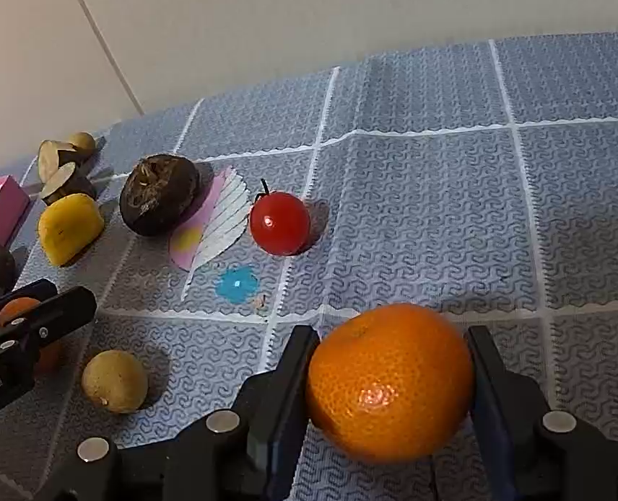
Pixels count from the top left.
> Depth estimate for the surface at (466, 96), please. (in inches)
8.8
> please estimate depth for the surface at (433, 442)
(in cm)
8.8
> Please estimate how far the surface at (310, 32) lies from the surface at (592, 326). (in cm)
25.1
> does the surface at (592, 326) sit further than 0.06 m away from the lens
yes
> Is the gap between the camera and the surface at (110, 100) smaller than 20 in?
yes
